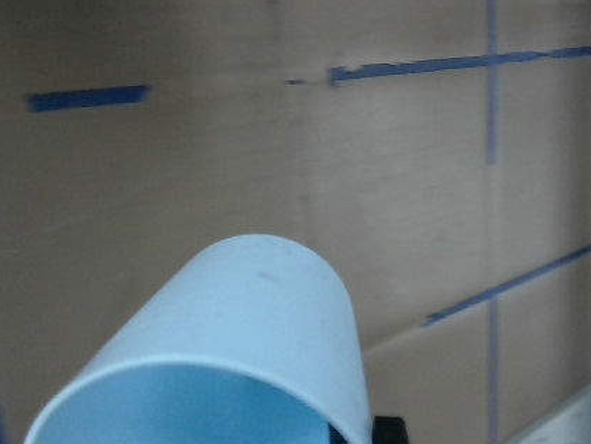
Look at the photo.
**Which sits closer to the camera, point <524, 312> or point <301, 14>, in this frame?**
point <301, 14>

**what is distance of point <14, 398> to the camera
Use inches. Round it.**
about 16 inches

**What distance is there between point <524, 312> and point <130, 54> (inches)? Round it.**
about 21 inches

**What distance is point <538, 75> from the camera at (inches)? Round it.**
about 27 inches

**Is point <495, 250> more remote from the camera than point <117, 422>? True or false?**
true

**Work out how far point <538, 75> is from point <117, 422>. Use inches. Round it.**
about 24 inches

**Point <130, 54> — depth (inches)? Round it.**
about 16 inches

